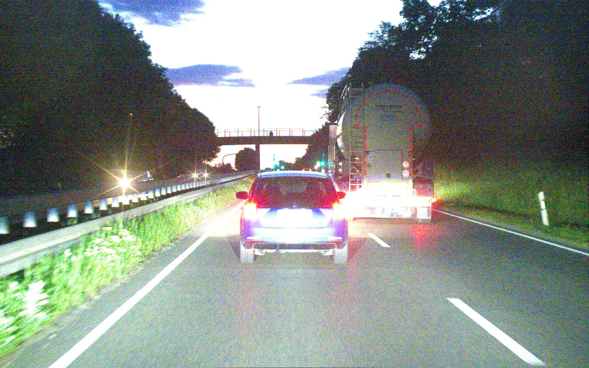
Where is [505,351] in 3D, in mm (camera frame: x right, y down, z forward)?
(1787, 1425, 8812)

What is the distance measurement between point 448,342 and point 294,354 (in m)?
1.50

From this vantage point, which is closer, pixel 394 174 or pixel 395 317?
pixel 395 317

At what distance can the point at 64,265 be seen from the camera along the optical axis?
11720mm

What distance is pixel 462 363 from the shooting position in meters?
8.36

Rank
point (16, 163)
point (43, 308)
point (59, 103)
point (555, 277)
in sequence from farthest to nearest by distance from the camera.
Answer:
point (59, 103) → point (16, 163) → point (555, 277) → point (43, 308)

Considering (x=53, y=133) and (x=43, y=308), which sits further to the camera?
(x=53, y=133)

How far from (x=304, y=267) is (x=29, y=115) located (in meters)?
49.6

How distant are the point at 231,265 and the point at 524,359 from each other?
825cm

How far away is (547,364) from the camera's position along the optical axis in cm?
824

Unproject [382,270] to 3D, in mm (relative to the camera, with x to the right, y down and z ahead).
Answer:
(1297, 1308, 15256)

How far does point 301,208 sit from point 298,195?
232 mm

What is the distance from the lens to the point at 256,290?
13.0 m

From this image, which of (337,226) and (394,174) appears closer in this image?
(337,226)

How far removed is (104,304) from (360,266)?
17.6 feet

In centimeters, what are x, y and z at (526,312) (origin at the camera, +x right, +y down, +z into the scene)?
(251, 141, 1126)

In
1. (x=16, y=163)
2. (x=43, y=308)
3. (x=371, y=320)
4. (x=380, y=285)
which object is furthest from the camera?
(x=16, y=163)

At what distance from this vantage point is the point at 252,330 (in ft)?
32.2

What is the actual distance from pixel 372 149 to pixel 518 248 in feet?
26.5

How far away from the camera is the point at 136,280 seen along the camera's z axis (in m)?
13.9

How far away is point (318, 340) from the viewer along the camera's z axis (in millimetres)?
9343

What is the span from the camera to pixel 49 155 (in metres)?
73.9

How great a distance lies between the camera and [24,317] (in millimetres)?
8853
